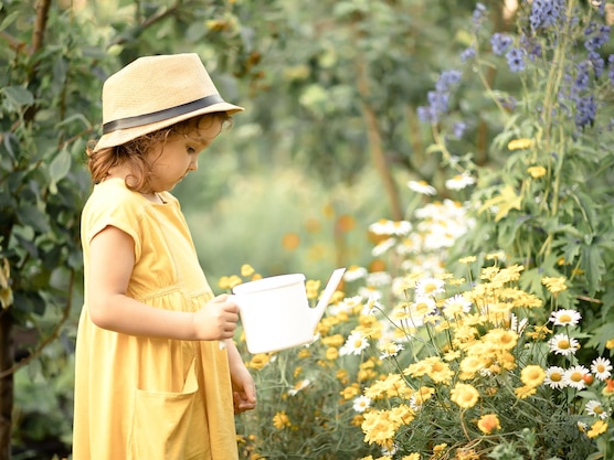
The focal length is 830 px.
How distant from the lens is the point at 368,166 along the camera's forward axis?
20.9 feet

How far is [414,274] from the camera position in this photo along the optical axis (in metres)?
2.10

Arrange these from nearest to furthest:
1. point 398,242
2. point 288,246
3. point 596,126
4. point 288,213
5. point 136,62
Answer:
1. point 136,62
2. point 596,126
3. point 398,242
4. point 288,246
5. point 288,213

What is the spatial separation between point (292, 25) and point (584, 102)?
57.3 inches

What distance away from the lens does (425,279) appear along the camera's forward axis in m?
2.07

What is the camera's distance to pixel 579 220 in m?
2.55

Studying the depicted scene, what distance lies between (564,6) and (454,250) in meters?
0.83

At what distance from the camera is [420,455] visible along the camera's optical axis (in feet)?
6.28

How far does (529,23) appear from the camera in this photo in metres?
2.75

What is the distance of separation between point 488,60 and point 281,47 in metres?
1.29

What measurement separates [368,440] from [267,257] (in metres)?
4.69

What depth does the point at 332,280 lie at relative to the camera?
1.70m

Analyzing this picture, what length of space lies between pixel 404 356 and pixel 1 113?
4.36 feet

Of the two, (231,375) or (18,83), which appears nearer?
(231,375)

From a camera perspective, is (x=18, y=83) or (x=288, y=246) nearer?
(x=18, y=83)

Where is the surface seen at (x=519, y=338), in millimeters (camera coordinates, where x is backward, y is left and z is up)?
(-1964, -503, -256)

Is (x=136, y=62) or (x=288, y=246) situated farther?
(x=288, y=246)

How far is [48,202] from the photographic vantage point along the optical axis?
102 inches

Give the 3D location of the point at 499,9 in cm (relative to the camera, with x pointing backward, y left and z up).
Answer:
(-425, -99, 113)

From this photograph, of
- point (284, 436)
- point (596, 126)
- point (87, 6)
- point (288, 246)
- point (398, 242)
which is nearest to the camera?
point (284, 436)

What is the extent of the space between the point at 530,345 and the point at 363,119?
2.89m

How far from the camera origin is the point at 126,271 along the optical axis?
1.66 metres

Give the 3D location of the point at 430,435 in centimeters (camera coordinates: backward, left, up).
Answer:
(-188, -28, -47)
